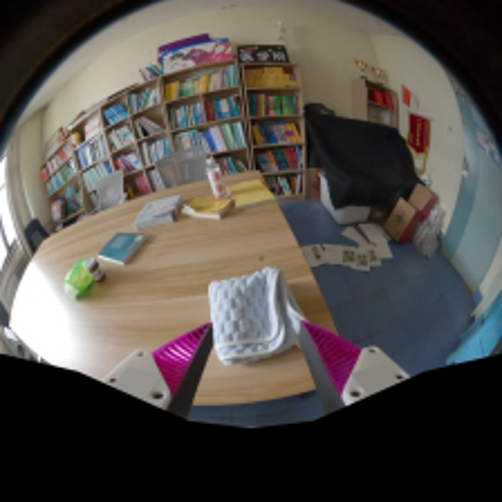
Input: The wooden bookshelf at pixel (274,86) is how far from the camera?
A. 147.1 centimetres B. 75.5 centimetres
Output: A
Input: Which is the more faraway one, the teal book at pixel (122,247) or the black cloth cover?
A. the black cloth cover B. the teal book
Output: A
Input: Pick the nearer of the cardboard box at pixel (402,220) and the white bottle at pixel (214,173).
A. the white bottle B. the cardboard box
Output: A
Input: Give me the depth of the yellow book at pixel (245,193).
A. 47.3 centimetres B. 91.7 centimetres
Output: B
